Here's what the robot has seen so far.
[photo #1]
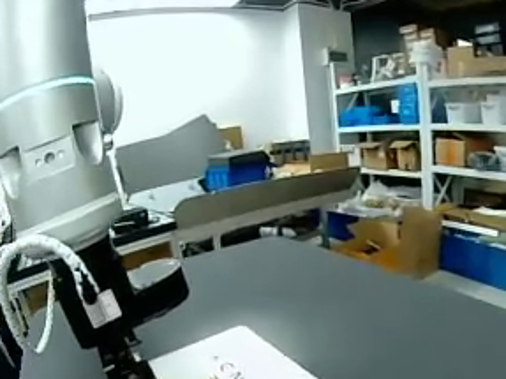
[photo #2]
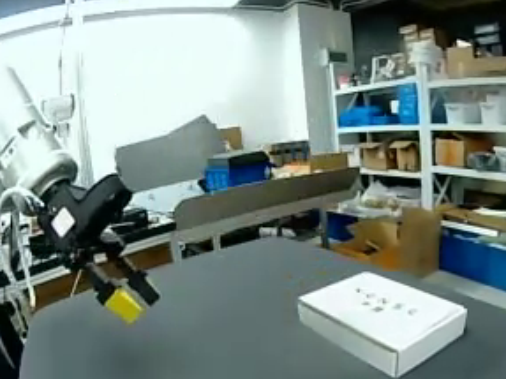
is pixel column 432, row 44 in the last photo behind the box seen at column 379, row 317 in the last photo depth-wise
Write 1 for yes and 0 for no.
1

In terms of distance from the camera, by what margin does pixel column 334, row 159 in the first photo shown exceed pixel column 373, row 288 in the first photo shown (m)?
approximately 2.00 meters

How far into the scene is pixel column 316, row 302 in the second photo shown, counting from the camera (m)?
approximately 0.51 meters

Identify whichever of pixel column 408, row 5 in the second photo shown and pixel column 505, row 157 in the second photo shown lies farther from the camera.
pixel column 408, row 5 in the second photo shown

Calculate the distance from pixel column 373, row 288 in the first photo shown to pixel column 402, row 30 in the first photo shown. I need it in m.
approximately 3.50 meters

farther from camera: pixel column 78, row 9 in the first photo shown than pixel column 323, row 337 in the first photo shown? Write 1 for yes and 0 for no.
0

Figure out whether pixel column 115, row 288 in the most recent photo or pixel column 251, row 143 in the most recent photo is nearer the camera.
pixel column 115, row 288 in the most recent photo

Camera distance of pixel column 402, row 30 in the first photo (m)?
approximately 3.33 meters

